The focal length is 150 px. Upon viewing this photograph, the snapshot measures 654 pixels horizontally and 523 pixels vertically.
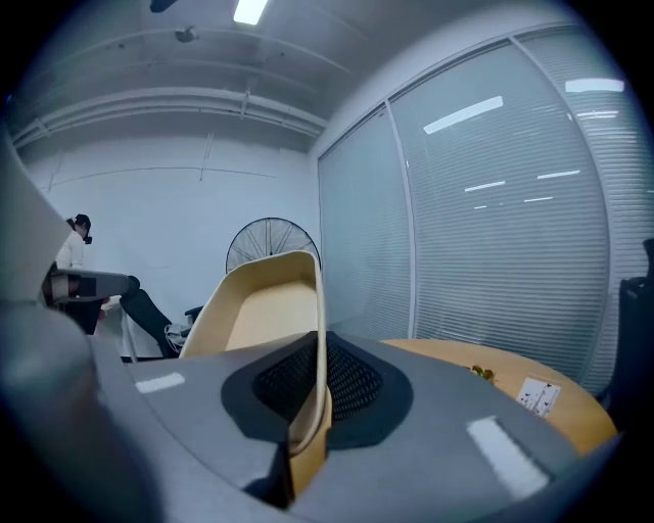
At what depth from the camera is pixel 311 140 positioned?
1.739m

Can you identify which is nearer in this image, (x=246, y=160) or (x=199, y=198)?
(x=199, y=198)

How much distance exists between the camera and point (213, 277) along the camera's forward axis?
131.2cm

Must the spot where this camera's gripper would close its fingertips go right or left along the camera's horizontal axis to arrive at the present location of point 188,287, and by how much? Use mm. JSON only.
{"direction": "left", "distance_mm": 1325}

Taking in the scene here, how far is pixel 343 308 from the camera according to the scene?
4.682ft

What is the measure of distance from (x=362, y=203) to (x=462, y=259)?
2.647 feet

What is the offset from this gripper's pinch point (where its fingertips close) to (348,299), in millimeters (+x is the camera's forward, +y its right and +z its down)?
(1256, 200, 317)

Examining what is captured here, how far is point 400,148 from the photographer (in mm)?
844

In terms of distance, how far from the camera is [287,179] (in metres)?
1.720

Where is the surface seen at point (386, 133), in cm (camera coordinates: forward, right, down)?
(91.3, 43.5, -92.3)

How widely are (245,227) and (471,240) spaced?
1.402m

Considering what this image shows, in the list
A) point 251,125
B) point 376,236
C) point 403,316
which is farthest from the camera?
point 251,125

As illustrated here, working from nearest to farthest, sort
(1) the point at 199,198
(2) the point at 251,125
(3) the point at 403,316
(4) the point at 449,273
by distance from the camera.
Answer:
(4) the point at 449,273 < (3) the point at 403,316 < (1) the point at 199,198 < (2) the point at 251,125

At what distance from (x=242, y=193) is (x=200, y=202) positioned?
0.442 m

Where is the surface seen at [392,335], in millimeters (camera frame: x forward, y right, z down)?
(990, 466, 548)

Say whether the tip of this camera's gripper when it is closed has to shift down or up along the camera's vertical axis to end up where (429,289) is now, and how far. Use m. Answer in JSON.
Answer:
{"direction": "down", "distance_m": 0.125}

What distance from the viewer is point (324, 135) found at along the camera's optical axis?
4.959 ft

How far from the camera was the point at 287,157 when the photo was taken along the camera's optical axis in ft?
5.639

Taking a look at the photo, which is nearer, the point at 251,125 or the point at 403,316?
the point at 403,316

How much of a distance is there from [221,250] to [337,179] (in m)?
1.343

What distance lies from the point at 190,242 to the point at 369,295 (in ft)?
5.574

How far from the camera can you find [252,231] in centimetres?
107.4

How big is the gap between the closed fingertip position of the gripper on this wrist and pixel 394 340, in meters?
0.650

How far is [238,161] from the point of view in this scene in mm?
1419

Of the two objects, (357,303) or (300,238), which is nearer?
(300,238)

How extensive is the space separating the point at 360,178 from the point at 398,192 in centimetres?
39.4

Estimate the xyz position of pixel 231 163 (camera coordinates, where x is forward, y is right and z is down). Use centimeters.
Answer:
(138.0, -105.1, -104.0)
